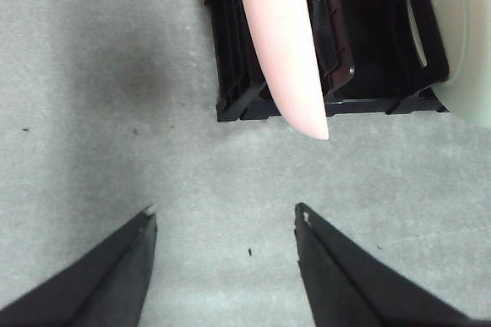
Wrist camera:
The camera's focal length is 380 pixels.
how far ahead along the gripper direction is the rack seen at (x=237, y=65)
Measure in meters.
0.163 meters.
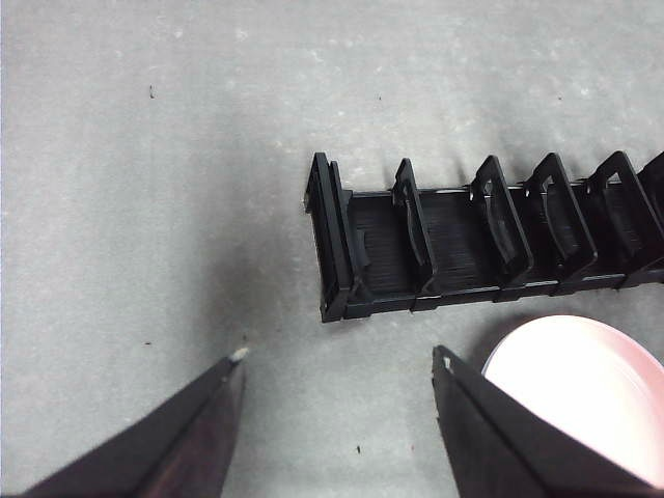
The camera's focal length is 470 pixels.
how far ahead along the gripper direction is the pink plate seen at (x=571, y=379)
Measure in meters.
0.248 meters.
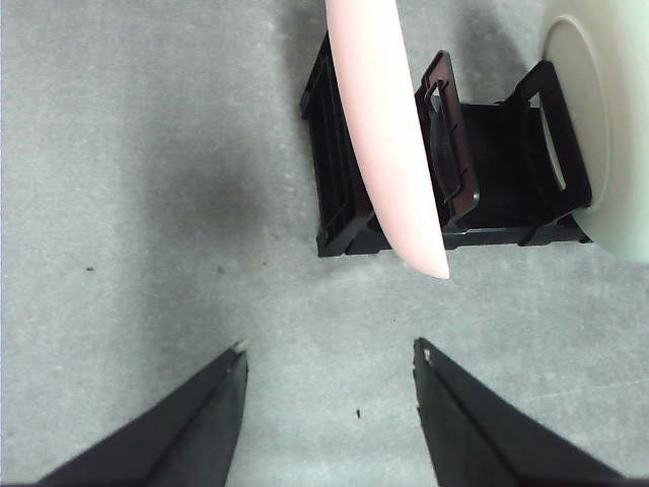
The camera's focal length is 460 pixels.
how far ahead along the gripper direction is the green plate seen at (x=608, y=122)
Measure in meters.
0.151 meters.
